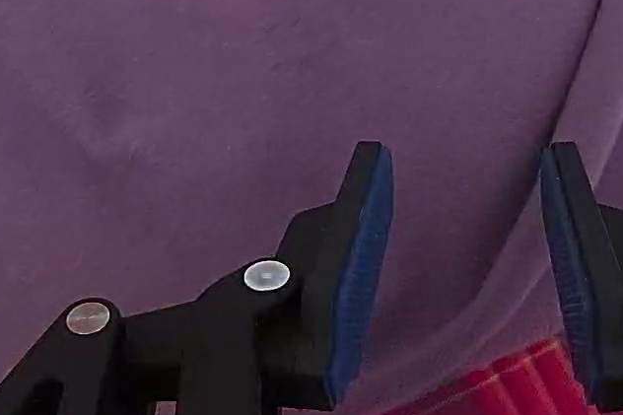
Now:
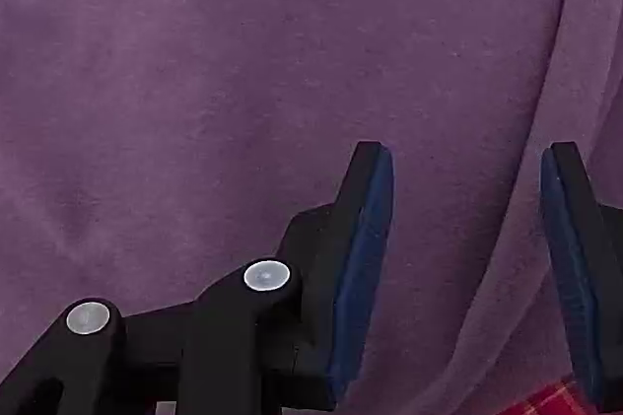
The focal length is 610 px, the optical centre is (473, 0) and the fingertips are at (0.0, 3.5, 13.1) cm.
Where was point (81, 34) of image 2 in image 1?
out of view
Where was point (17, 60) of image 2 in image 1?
out of view
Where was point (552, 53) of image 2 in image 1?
[593, 29]
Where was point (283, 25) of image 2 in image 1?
out of view
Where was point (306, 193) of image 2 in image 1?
[355, 122]
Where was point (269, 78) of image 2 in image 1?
[333, 2]
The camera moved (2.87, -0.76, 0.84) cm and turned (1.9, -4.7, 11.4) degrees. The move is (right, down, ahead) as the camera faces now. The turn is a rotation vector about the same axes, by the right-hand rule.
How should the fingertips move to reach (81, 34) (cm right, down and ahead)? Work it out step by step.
Same point in image 1: out of view, so can't triangulate
Depth by eye ≈ 15.2 cm
Right of the camera ≈ -11.5 cm
Down from the camera ≈ 1.0 cm
From the fingertips = (right, down, depth) - fingertips = (-11.5, 1.0, 15.2) - (0.0, 3.5, 13.1) = (-11.5, -2.5, 2.1) cm
Would the fingertips close on that exact spot? no
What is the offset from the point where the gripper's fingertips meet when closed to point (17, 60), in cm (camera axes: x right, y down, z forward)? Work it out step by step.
Same point in image 1: out of view, so can't triangulate
Depth by eye ≈ 14.2 cm
Right of the camera ≈ -13.4 cm
Down from the camera ≈ 1.8 cm
From the fingertips = (right, down, depth) - fingertips = (-13.4, 1.8, 14.2) - (0.0, 3.5, 13.1) = (-13.4, -1.7, 1.1) cm
Would the fingertips close on that exact spot? no
